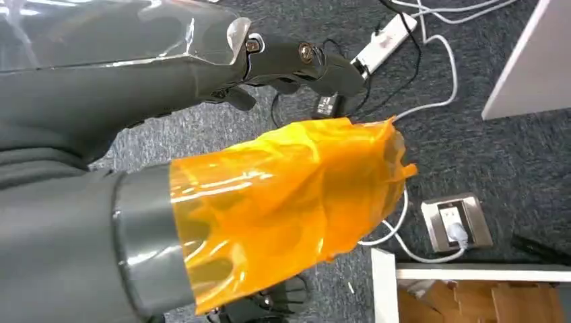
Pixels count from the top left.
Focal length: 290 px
Please identify which of the spot at (351, 267) and the spot at (335, 49) is nearest the camera.
In the depth comparison of the spot at (351, 267) and the spot at (335, 49), the closer one is the spot at (351, 267).

How far back from the lens is the spot at (339, 274)? Give it in centimetres.
Seen from the camera, the spot at (339, 274) lies at a depth of 57.4 centimetres.

In this picture, how far from the camera is the spot at (492, 247)? Give it in centimetres.
The spot at (492, 247) is at a depth of 53.4 centimetres.

Depth to the spot at (501, 258), please. Give it in centimetres.
The spot at (501, 258) appears at a camera distance of 52.8 centimetres.

Roughly how far is the spot at (501, 258) from the spot at (339, 274) in the actual scene? Give it in centimetres.
Measured point to point, the spot at (501, 258) and the spot at (339, 274) are 29.4 centimetres apart.

